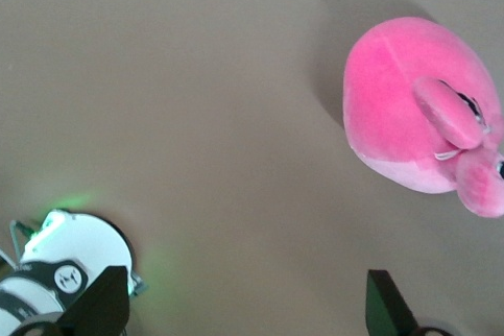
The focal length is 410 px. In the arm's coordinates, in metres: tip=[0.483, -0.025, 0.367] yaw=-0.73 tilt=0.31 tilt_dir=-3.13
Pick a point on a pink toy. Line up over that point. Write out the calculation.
Pink toy: pixel (424, 123)
Where the gripper would land: (331, 107)
Error right in the picture ≈ 0.089 m
Error up in the picture ≈ 0.022 m (measured in the arm's xy plane; from this camera angle, the point appears below the landing spot)
Picture right, in the arm's axes = (cos(yaw), sin(yaw)) = (cos(-0.73), sin(-0.73)) = (0.745, -0.667)
Picture up, in the arm's axes = (-sin(yaw), cos(yaw)) = (0.667, 0.745)
Move = error right × picture right + error up × picture up = 0.089 × (0.745, -0.667) + 0.022 × (0.667, 0.745) = (0.081, -0.043) m
New position = tip + move = (0.483, -0.025) + (0.081, -0.043) = (0.564, -0.068) m
Distance to move = √(0.081² + (-0.043)²) = 0.092 m
Lined up to begin with (within 0.02 m)? 0.092 ≥ 0.02, so no
